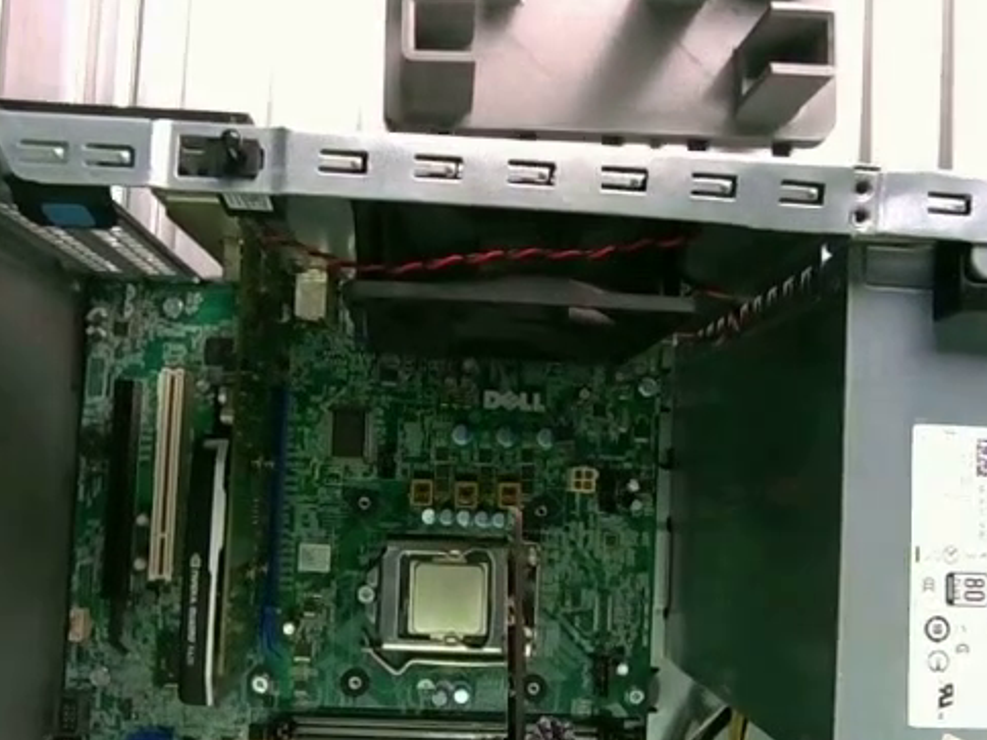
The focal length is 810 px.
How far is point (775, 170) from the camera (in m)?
0.194
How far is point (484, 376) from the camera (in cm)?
34.8
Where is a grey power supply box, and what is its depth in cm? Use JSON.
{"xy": [894, 469], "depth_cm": 20.9}
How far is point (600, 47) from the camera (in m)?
0.360
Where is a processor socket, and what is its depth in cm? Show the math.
Pixel: (441, 606)
Endpoints: (440, 654), (445, 540)
Apparent span = √((445 − 440)² + (654 − 540)²) = 114 px
Actual span ≈ 4.8 cm
Depth = focal length × actual span ÷ apparent span = 810 × 4.8 ÷ 114 = 34.1 cm
